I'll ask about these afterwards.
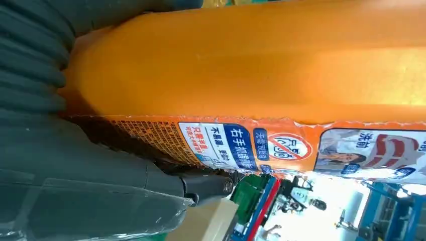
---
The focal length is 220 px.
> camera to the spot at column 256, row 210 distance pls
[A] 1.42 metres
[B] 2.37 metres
B
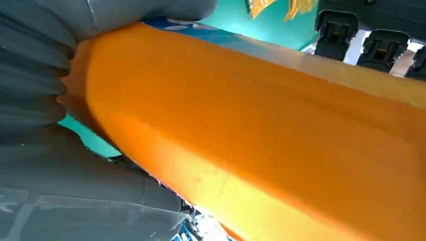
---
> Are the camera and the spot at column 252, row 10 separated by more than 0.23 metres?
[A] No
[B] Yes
B
